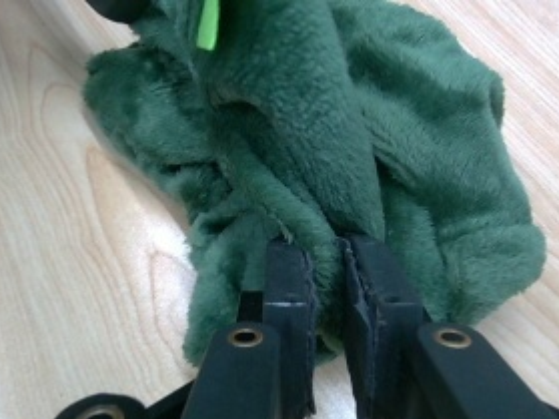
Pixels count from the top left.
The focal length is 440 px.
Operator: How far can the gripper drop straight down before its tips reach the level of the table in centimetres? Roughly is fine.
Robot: About 4 cm.
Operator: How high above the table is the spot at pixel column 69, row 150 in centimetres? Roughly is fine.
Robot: About 0 cm.
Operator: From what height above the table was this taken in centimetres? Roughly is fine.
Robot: About 14 cm.
